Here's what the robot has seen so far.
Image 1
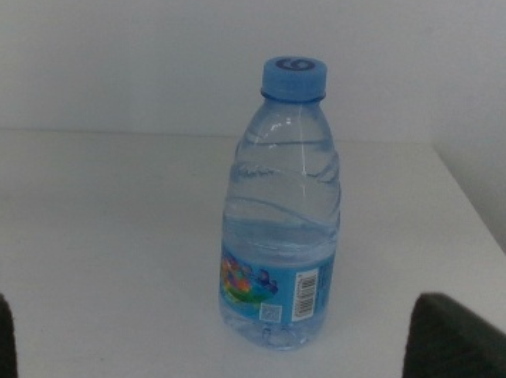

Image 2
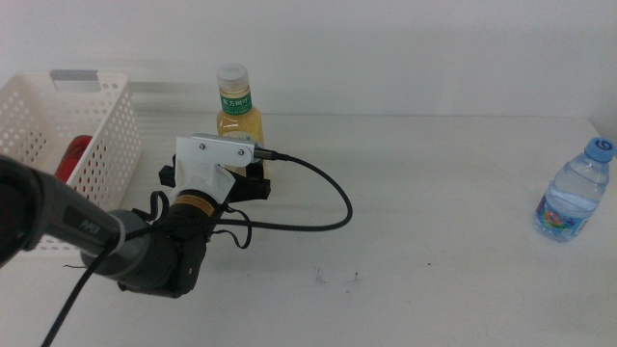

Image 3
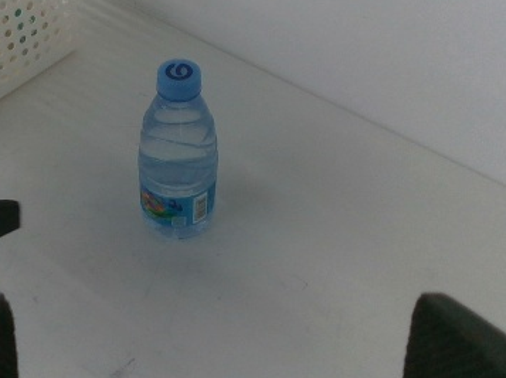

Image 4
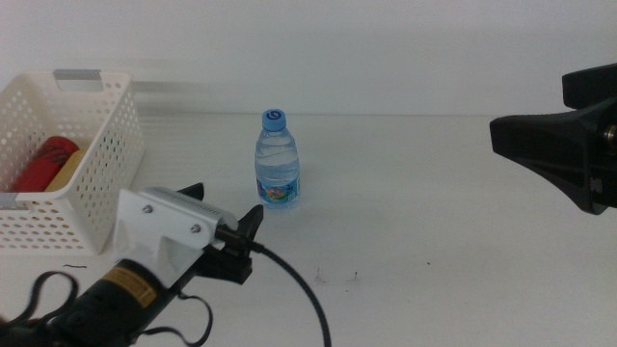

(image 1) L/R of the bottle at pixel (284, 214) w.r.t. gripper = right
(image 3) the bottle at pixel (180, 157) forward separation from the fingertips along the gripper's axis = 14 in
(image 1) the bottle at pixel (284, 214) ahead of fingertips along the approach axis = 8 in
